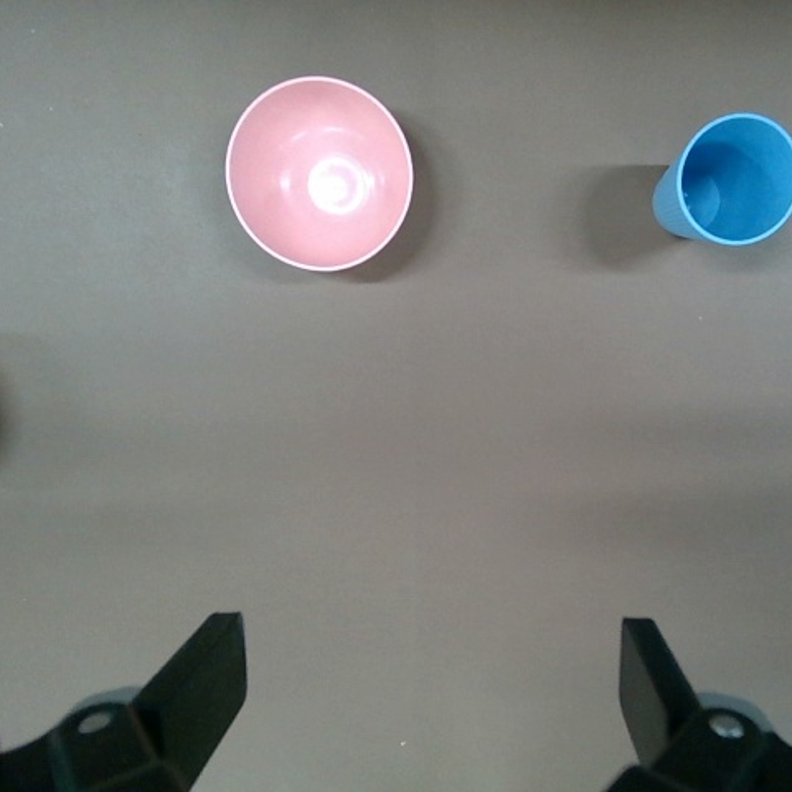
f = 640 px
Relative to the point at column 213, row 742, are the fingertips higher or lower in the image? Higher.
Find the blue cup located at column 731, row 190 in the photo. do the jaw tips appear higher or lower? Lower.
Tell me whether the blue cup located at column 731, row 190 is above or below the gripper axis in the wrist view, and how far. Up: 7.2in.
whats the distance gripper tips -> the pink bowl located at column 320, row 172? 16.9in.
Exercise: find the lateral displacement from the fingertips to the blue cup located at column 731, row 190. Right: 8.3in.
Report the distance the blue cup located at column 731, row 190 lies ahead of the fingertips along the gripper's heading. 13.9in.
